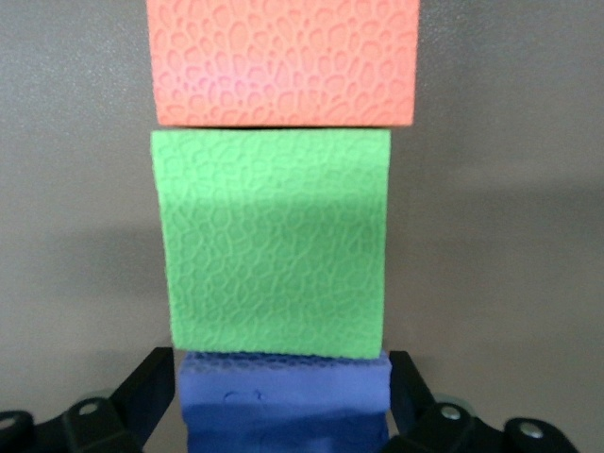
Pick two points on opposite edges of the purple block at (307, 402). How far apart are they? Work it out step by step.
Physical size ≈ 6.2 cm
Edges: (180, 402), (389, 402)
Apparent size = 389 − 180 = 209 px
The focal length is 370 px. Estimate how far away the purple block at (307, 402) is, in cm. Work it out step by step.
Depth = focal length × physical size / apparent size = 370 × 6.2 / 209 = 11.0 cm
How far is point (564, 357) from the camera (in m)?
0.156
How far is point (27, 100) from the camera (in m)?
0.146
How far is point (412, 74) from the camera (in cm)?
8.1
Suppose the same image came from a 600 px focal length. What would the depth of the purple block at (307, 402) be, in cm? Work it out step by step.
Depth = focal length × physical size / apparent size = 600 × 6.2 / 209 = 17.8 cm
